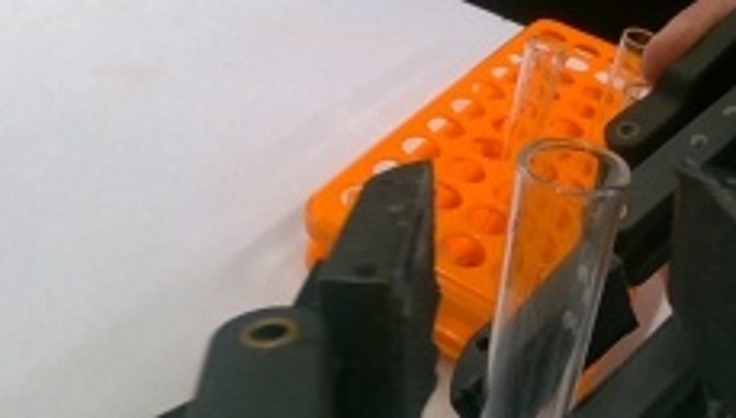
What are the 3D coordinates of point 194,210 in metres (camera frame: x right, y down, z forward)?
(-0.076, 0.001, 0.328)

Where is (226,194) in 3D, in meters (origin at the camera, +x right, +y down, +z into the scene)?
(-0.064, -0.007, 0.339)

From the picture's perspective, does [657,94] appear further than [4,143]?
No

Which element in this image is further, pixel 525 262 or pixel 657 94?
pixel 657 94

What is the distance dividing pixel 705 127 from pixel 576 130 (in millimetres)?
210

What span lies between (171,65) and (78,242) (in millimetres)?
145

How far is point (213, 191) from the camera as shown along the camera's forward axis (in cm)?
33.9

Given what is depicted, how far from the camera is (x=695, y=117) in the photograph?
13.6cm

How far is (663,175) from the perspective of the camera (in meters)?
0.13

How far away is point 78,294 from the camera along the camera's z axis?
286mm

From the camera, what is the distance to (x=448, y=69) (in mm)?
456

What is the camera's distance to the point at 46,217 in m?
0.32

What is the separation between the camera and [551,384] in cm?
10.8

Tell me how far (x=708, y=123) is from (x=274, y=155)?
0.26m

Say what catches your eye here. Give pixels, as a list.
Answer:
- clear test tube (544, 290)

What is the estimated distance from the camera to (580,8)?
1.07 meters

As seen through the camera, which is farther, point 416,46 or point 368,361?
point 416,46

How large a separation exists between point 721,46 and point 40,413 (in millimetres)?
234
